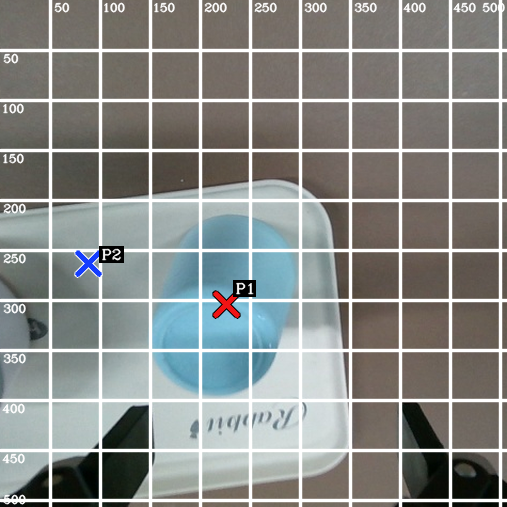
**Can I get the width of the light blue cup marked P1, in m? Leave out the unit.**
0.06

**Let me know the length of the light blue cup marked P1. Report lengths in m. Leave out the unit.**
0.10

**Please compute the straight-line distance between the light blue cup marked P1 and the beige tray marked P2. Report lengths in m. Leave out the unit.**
0.12

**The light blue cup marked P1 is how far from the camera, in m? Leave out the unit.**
0.18

